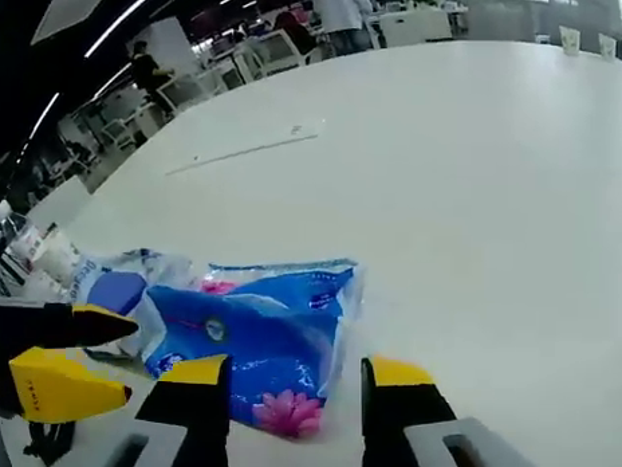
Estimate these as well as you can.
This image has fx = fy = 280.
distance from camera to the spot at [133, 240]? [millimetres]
The depth is 331 mm.
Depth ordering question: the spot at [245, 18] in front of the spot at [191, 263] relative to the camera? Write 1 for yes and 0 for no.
0
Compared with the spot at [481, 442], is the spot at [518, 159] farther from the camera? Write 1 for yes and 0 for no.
1
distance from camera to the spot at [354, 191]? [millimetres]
247 mm or so.
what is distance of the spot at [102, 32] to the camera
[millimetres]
About 2887 mm from the camera.
